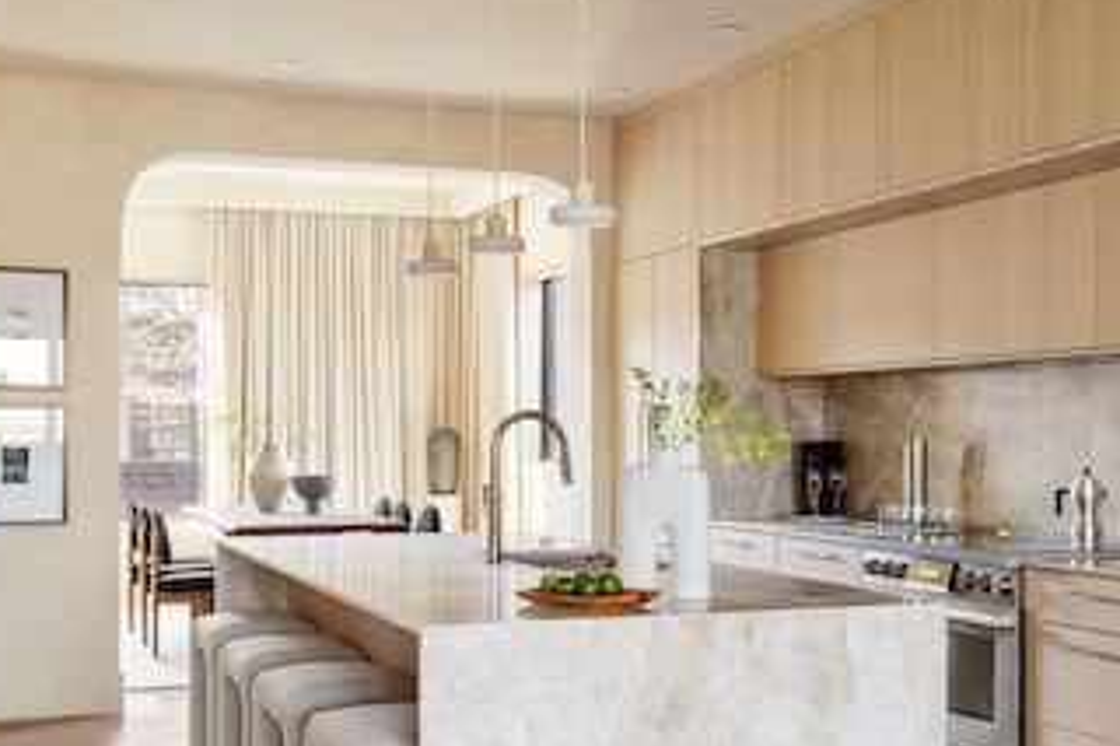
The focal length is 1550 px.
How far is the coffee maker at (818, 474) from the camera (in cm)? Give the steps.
Opposite edges: (822, 439), (821, 518)
Real span ≈ 33.6 cm
Apparent span = √((822 - 821)² + (518 - 439)²) = 79 px
Depth = focal length · real span / apparent span = 1550 · 33.6 / 79 = 659.2 cm
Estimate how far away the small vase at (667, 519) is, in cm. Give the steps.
Opposite edges: (675, 447), (673, 601)
Real span ≈ 32.4 cm
Apparent span = √((675 - 673)² + (601 - 447)²) = 154 px
Depth = focal length · real span / apparent span = 1550 · 32.4 / 154 = 326.1 cm
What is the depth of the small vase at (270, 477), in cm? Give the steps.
Opposite edges: (268, 440), (268, 514)
Real span ≈ 39.8 cm
Apparent span = 514 - 440 = 74 px
Depth = focal length · real span / apparent span = 1550 · 39.8 / 74 = 833.6 cm
